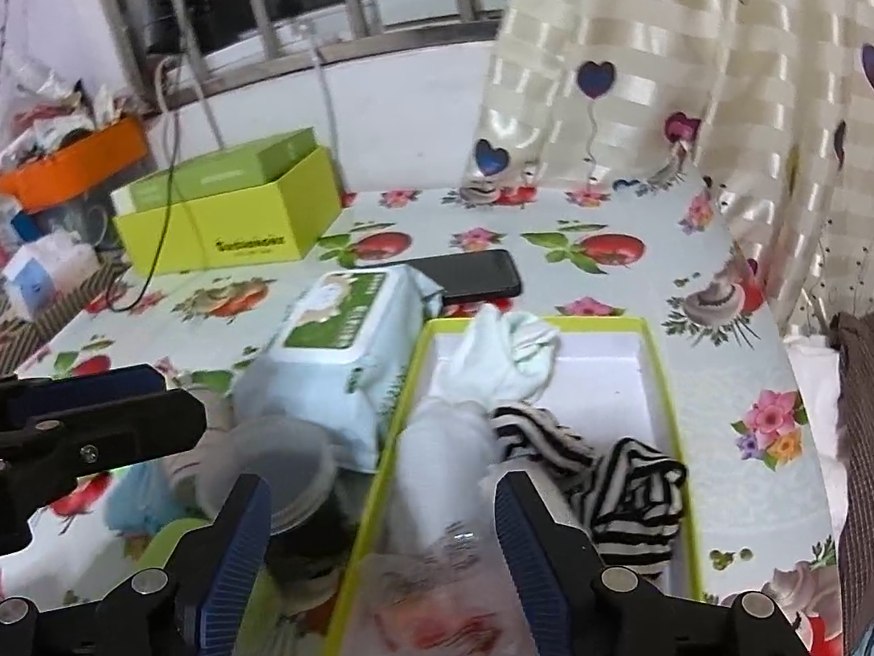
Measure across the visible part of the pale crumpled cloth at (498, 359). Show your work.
Real size ≈ 6.3 cm
Edges: (455, 349), (551, 372)
Size in pixels = sqrt((551 - 455)^2 + (372 - 349)^2) = 99 px
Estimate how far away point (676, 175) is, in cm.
45.3
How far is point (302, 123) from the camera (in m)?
0.634
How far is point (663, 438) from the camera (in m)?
0.239
